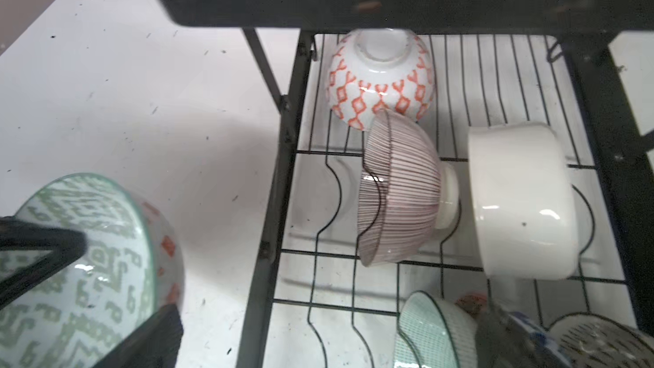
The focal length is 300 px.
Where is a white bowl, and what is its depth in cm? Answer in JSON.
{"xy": [382, 67], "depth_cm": 26.5}
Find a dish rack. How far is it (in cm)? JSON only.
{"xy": [518, 10], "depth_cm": 6.8}
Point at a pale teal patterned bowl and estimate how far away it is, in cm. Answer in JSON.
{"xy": [48, 337], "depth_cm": 17.3}
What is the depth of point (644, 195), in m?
0.218
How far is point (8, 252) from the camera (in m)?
0.173
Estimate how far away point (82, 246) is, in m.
0.189
